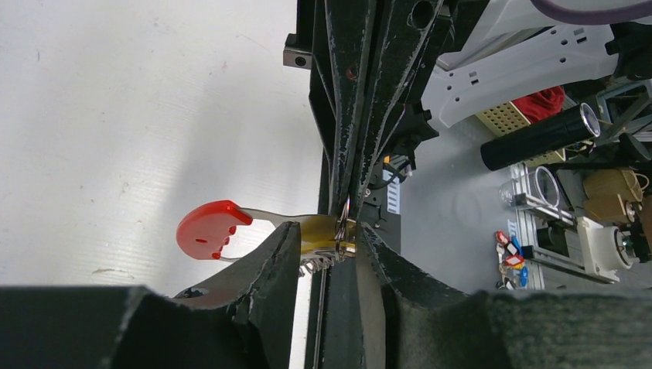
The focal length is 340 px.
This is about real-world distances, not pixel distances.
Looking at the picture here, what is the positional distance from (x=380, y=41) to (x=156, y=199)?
1.068ft

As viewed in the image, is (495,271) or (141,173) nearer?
(141,173)

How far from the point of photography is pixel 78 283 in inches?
12.25

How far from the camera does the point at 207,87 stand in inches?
17.44

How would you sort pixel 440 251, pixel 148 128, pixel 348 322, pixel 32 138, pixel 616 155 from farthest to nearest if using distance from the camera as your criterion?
1. pixel 616 155
2. pixel 440 251
3. pixel 348 322
4. pixel 148 128
5. pixel 32 138

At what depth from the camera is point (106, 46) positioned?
38.8cm

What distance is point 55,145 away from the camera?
334 millimetres

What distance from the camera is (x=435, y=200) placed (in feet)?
2.074

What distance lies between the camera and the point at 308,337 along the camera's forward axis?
417mm

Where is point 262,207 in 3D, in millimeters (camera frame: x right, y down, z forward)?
(-82, 30, 435)

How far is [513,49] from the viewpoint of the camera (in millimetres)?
383

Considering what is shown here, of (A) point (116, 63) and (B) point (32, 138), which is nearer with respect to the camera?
(B) point (32, 138)

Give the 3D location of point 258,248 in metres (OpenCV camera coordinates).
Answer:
(-0.021, 0.020, 0.107)

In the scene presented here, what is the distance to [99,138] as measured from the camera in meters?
0.357

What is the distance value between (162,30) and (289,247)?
0.436 metres

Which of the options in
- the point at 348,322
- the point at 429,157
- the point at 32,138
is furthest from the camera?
the point at 429,157

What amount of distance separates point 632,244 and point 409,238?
0.703 meters

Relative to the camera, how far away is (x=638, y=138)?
9.221ft

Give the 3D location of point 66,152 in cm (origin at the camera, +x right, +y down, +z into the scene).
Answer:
(-26.1, -3.3, 33.7)

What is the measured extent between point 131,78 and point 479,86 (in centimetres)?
41.6

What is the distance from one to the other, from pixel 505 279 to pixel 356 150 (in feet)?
2.256

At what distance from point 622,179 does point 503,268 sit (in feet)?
10.678

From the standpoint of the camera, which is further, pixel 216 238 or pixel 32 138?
pixel 32 138
